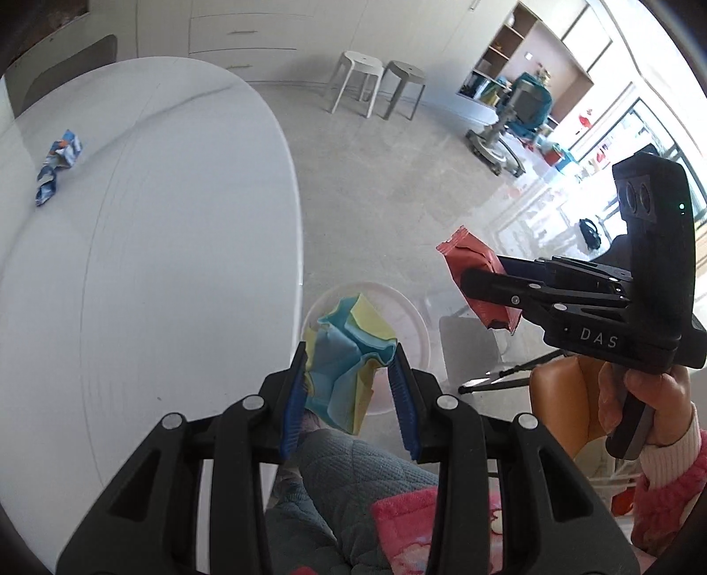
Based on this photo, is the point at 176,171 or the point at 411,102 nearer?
the point at 176,171

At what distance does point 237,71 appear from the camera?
4.678ft

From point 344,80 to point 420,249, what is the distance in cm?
124.6

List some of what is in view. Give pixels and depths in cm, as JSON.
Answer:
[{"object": "orange seat", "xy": [561, 398], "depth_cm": 66.9}, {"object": "white bin", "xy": [410, 319], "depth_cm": 55.3}]

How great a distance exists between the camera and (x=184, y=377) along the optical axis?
0.183 meters

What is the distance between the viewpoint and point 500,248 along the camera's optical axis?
1.580 meters

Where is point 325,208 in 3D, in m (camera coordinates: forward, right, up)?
(1.258, -0.107, 0.379)

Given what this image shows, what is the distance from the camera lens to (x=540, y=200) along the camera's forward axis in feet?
7.257

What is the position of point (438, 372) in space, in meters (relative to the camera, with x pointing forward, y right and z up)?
(1.102, 0.390, -0.364)

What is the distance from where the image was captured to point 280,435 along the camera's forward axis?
65 millimetres

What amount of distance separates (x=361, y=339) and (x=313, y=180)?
135.0 centimetres

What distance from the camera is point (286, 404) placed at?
77 millimetres

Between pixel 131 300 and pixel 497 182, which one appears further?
pixel 497 182

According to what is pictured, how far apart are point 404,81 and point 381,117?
35.7 cm

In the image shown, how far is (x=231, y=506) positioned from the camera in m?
0.039

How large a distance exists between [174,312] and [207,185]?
14.6cm

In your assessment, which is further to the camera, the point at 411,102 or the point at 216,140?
the point at 411,102

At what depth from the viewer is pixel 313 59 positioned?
1.513 metres
